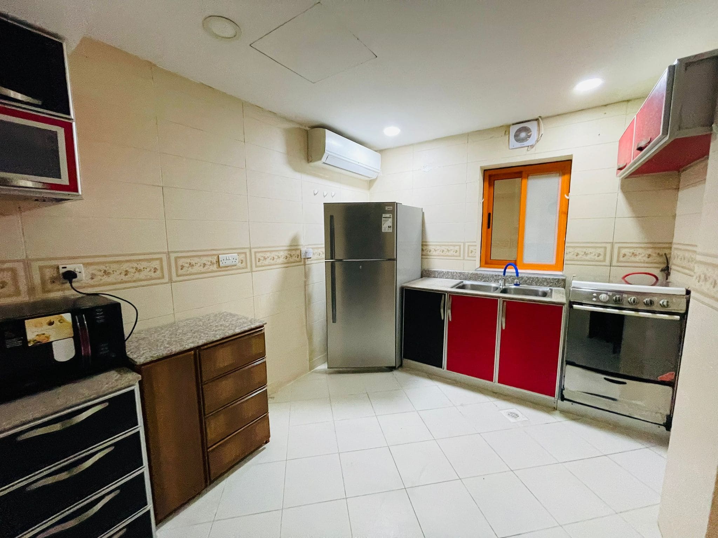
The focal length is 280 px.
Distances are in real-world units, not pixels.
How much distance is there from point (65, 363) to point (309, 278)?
184 centimetres

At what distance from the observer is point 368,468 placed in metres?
1.62

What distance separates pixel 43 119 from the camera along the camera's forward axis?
106 centimetres

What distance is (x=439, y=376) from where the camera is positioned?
273 centimetres

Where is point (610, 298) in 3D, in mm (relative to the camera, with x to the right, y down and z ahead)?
(1716, 199, 1877)

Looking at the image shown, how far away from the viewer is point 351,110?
90.4 inches

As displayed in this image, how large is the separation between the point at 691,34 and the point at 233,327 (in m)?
2.94

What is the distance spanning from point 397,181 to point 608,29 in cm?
209

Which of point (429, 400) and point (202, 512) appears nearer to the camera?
point (202, 512)

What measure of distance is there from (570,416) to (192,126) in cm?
340

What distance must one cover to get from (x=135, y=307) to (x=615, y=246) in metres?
3.51

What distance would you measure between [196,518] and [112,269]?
135 cm

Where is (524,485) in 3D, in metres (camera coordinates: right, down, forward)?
(0.91, 1.19, 1.51)

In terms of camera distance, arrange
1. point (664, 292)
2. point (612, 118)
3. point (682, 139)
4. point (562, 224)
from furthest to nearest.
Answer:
1. point (562, 224)
2. point (612, 118)
3. point (664, 292)
4. point (682, 139)

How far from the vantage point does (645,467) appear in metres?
1.62

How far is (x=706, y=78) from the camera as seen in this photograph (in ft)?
3.74

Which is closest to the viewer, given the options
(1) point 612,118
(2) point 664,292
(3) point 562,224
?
(2) point 664,292

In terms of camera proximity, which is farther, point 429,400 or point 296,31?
point 429,400

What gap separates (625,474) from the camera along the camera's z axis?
1.57 metres

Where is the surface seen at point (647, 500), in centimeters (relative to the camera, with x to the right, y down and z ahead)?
(148, 119, 141)

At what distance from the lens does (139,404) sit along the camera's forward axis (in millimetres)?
1170

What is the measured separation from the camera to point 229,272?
2.08m
